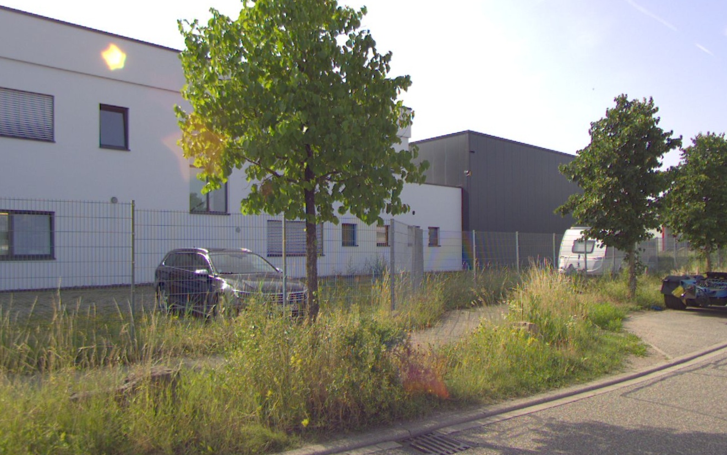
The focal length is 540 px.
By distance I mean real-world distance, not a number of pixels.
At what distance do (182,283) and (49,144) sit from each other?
13295 millimetres

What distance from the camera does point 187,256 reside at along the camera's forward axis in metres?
8.14

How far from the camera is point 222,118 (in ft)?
16.1

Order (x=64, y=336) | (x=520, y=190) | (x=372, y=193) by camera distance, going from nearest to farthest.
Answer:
(x=372, y=193) < (x=64, y=336) < (x=520, y=190)

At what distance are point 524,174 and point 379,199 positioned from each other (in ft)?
116

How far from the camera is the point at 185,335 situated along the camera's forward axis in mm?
7938

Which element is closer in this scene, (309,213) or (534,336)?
(309,213)

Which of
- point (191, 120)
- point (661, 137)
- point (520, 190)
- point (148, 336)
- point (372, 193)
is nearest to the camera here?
point (191, 120)

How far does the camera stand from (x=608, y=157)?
1514 cm

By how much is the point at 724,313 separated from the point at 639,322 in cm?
344

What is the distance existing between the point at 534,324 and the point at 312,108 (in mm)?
4359

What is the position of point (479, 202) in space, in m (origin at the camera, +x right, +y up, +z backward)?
(7.27, 1.47, -34.90)

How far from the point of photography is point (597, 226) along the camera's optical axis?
16.0m

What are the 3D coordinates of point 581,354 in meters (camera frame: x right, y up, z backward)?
(3.03, -1.71, -7.74)

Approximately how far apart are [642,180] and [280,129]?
13822 millimetres

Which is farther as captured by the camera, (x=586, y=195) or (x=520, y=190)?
(x=520, y=190)

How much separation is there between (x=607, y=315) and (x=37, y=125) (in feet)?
60.0

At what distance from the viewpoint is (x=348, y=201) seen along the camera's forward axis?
528cm

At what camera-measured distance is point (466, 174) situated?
34.1 meters

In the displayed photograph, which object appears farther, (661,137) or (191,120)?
(661,137)

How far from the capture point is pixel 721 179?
71.9ft

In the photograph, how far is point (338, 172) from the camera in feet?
19.4

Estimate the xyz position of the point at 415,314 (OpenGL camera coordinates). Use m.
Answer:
(1.06, -1.74, -11.30)
